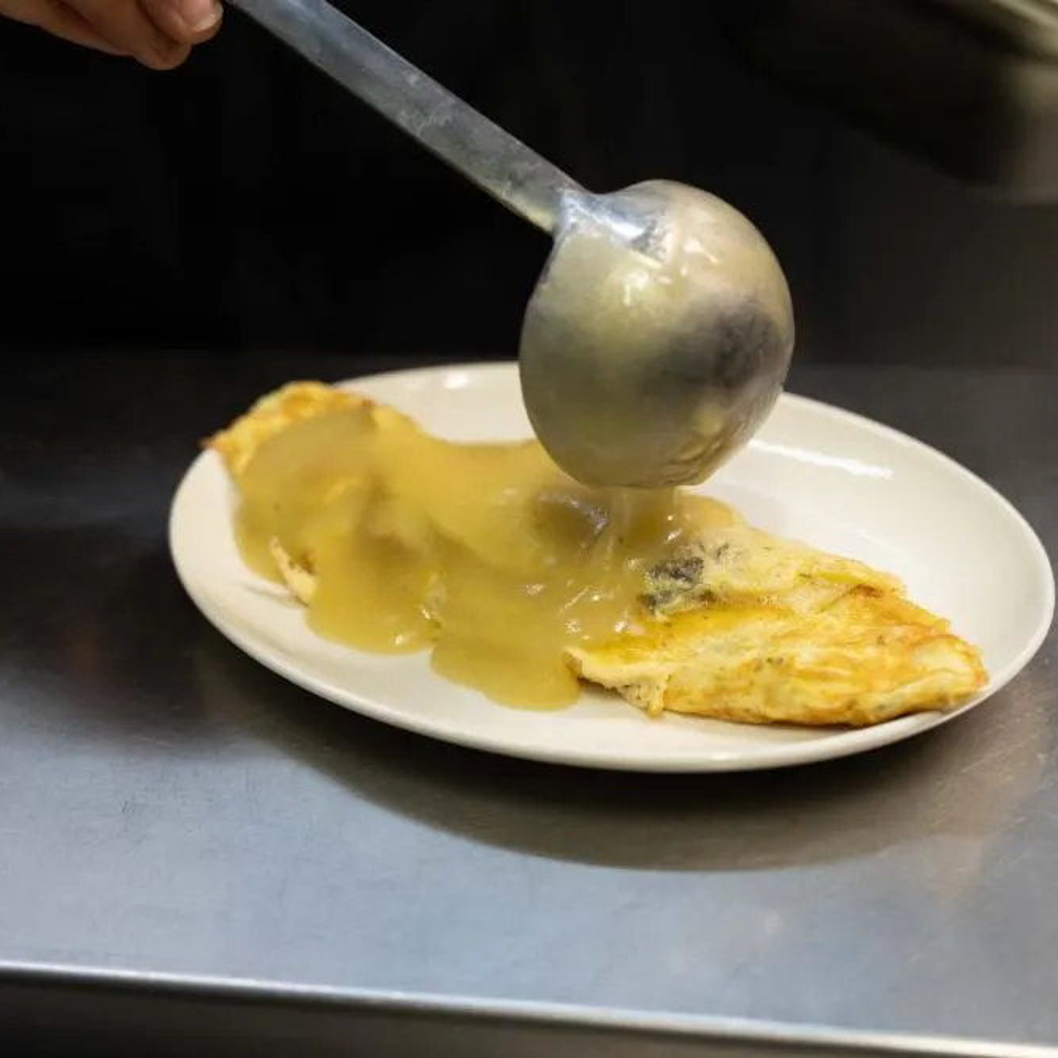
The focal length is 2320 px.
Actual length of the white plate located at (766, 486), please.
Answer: 28.2 centimeters
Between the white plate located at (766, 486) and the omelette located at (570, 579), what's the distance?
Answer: 11.5 centimeters
